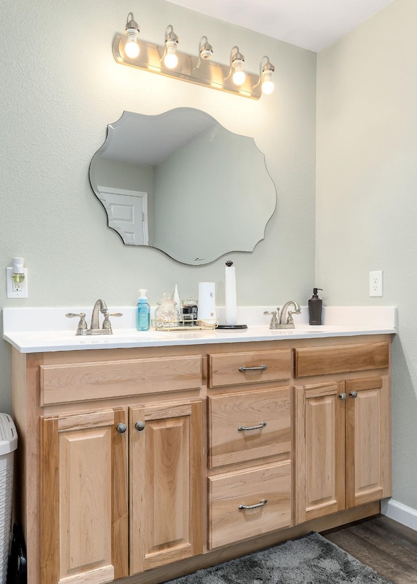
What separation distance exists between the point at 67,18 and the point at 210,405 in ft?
5.35

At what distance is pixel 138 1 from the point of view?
196cm

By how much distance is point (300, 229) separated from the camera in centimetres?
241

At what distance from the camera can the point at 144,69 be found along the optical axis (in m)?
1.97

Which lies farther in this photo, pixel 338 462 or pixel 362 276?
pixel 362 276

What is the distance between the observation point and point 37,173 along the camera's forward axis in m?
1.75

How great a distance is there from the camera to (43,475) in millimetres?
1242

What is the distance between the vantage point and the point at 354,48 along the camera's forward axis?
222cm

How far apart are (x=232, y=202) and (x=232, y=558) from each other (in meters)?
1.53

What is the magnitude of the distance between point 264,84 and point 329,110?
1.43 ft

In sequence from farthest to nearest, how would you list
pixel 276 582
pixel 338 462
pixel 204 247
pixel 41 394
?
pixel 204 247 → pixel 338 462 → pixel 276 582 → pixel 41 394

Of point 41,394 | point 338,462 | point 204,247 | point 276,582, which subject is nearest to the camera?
point 41,394

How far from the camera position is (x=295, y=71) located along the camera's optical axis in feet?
7.85

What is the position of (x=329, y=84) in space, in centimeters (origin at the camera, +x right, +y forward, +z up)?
(64, 238, 110)

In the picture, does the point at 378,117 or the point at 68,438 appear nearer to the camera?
the point at 68,438

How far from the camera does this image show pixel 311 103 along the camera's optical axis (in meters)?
2.45

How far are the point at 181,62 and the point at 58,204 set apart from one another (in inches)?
34.8

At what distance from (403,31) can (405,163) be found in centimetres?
59

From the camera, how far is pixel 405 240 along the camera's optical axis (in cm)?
195

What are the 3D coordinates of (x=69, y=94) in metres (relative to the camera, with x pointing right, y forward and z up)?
(-0.56, 1.81, 0.80)

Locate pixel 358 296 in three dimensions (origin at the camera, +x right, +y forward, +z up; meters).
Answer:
(0.73, 2.18, -0.02)

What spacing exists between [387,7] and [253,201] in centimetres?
104

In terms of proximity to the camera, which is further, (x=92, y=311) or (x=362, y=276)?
(x=362, y=276)
